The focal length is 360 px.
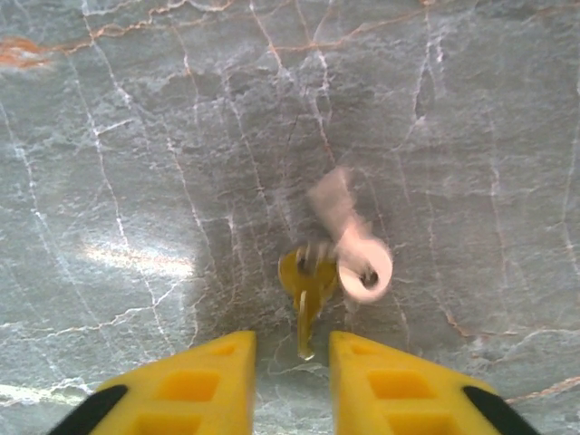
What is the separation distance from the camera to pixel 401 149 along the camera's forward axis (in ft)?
0.26

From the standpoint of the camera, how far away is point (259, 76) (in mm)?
76

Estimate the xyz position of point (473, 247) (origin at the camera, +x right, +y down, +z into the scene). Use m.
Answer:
(0.043, 0.008, 0.085)

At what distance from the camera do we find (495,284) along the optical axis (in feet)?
0.29

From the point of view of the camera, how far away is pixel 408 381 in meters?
0.07

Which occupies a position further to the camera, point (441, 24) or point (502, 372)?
point (502, 372)

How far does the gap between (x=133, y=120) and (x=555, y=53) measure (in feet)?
0.30

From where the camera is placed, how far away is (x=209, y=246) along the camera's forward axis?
0.09 m

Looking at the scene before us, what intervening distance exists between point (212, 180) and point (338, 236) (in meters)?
0.03

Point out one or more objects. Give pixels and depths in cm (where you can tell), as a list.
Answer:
- round ring (357, 257)
- brass key (304, 290): 8.9 cm

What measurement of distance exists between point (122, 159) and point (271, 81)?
0.04 meters

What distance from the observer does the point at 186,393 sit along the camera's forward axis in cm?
7.3

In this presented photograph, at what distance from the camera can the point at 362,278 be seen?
8.8cm

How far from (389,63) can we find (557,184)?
0.05 m

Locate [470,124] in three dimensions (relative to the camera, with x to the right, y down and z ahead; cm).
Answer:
(3.9, -2.0, 7.8)

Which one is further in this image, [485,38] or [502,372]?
[502,372]

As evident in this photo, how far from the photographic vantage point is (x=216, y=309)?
0.299 ft
